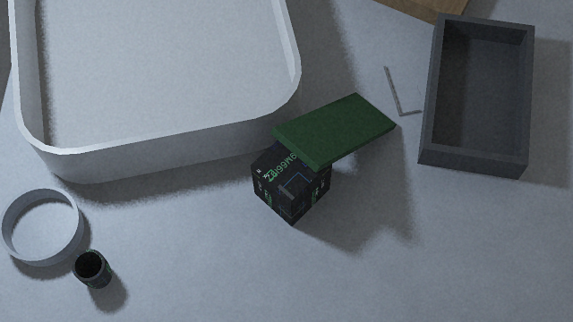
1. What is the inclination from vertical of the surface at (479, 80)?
90 deg
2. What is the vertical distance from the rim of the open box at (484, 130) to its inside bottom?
3 centimeters
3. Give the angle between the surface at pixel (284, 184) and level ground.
0 deg
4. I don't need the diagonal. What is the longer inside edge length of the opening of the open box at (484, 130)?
16 centimeters
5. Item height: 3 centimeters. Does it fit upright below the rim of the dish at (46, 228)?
No
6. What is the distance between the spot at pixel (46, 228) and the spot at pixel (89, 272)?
7 centimeters
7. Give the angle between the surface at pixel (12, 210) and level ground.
86 deg
